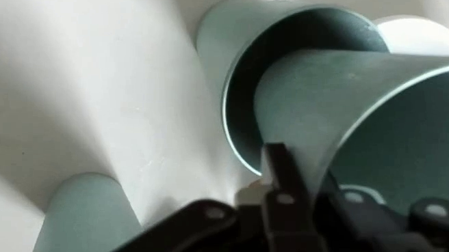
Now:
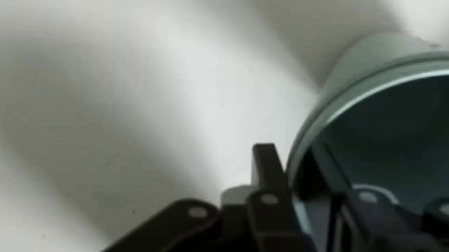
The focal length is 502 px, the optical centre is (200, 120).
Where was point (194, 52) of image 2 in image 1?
[70, 22]
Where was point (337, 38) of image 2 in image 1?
[189, 14]
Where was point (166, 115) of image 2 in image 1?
[48, 74]
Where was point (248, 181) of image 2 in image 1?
[119, 128]
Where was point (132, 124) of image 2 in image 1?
[19, 80]
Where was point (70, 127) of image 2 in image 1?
out of view
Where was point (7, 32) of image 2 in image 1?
out of view
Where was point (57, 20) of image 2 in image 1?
out of view
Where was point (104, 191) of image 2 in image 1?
out of view
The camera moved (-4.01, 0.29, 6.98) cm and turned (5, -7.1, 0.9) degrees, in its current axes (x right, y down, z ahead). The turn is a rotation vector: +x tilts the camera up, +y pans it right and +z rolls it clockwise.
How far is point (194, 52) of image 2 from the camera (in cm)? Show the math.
Match in image 1: (70, 22)
Lens distortion: small
Corrected for the turn = (70, 22) rotated by (-5, 7.1, -0.9) degrees = (135, 70)
Shift in x = 135 - 194 = -59 px
Pixels from centre = 135 - 200 = -65 px
Depth = (focal length * move right - pixels from centre * move ahead) / shift = (502 * (-4.01) - (-65) * 6.98) / (-59) = (-2013.02 - (-453.7)) / (-59) = -1559.32 / (-59) = 26.4 cm
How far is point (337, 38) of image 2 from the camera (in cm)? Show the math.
Match in image 1: (189, 14)
Lens distortion: small
Corrected for the turn = (189, 14) rotated by (-5, 7.1, -0.9) degrees = (250, 58)
Shift in x = 250 - 337 = -87 px
Pixels from centre = 250 - 200 = 50 px
Depth = (focal length * move right - pixels from centre * move ahead) / shift = (502 * (-4.01) - 50 * 6.98) / (-87) = (-2013.02 - 349) / (-87) = -2362.02 / (-87) = 27.1 cm
